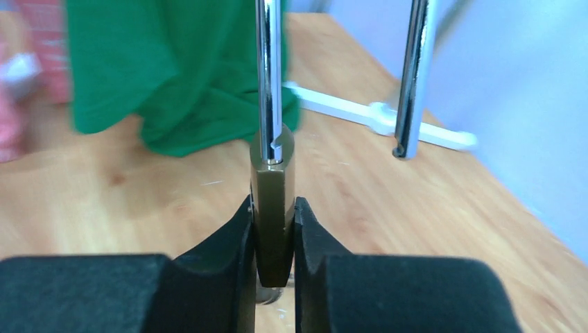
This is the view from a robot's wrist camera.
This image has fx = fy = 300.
The picture puts the padlock seen at [271, 184] at a depth of 0.094 metres.
Relative to the camera, the surface at [112, 197] sits at a depth of 0.321 metres.
The depth of the surface at [249, 272] is 0.085 metres.
Measured from the camera, the surface at [460, 68] is 0.564 metres away.
The distance from the camera to the surface at [337, 207] is 0.400 metres.
The camera depth at the surface at [555, 252] is 0.465 metres.
As the crow flies, the padlock seen at [271, 184] to the surface at [460, 68] is 0.604 metres.
